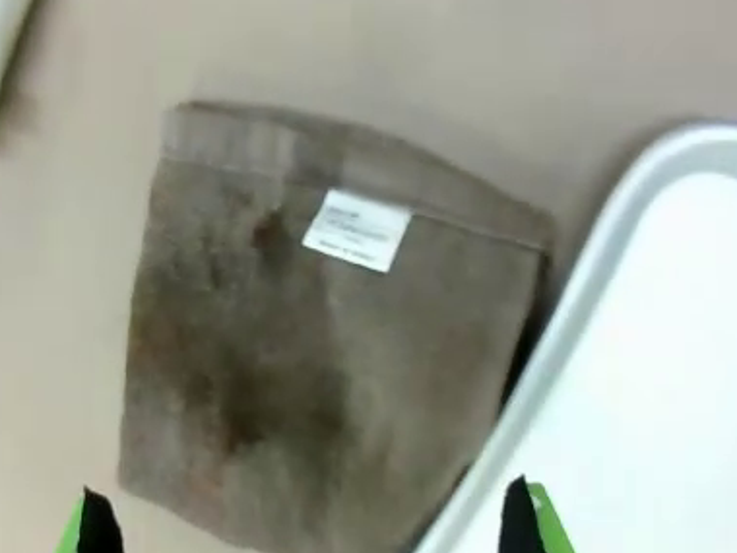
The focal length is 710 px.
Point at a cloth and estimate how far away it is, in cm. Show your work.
Pixel: (313, 394)
Opposite edges: (255, 547), (371, 132)
Size in pixels = √((371 − 255)² + (547 − 132)²) = 431 px
Actual size ≈ 17.0 cm
Distance = focal length × actual size / size in pixels = 710 × 17.0 / 431 = 28.0 cm
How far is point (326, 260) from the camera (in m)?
0.25
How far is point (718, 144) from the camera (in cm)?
20.6
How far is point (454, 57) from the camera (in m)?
0.25
